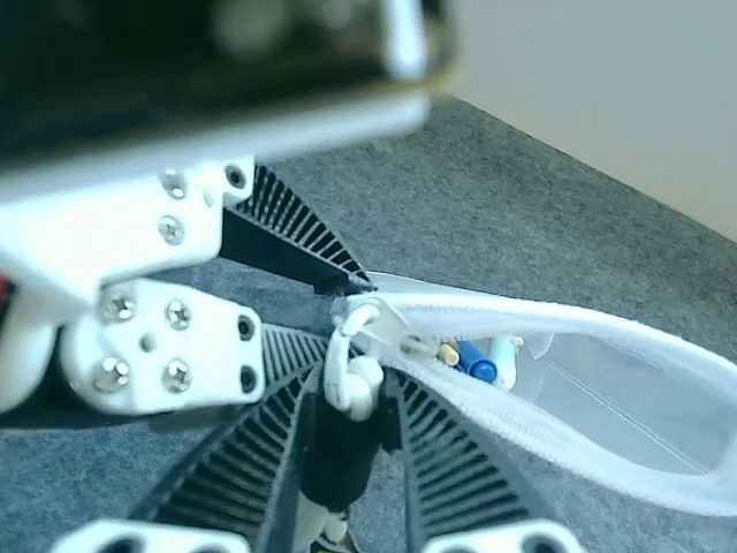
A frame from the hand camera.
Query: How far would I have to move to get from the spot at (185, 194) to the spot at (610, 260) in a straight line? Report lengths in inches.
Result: About 14.5 in.
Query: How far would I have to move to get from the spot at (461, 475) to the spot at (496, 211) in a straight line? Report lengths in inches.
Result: About 13.6 in.
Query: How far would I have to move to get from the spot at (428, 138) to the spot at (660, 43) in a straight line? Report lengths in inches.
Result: About 7.4 in.
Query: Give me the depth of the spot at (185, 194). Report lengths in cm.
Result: Roughly 11.8 cm.
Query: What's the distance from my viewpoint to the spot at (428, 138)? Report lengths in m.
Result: The spot at (428, 138) sits about 0.444 m away.
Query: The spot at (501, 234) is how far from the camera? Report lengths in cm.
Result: I'd estimate 39.7 cm.
